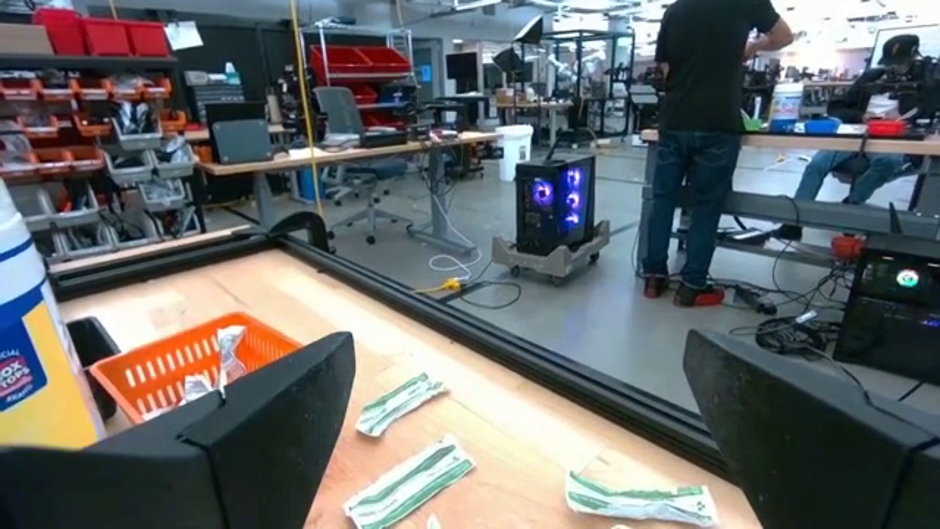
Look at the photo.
What's the distance from the claw tips to the orange tray at x=141, y=375?
Answer:
Approx. 36.7 cm.
What's the z-distance of the white packet at x=683, y=506 from the camera?
Answer:
Approx. 26.2 cm.
In this wrist-cam shot, is the white packet at x=683, y=506 right of the fingers?
Answer:
Yes.
in gripper frame, up/down to the white packet at x=683, y=506?
Answer:
Down: 16.1 cm.
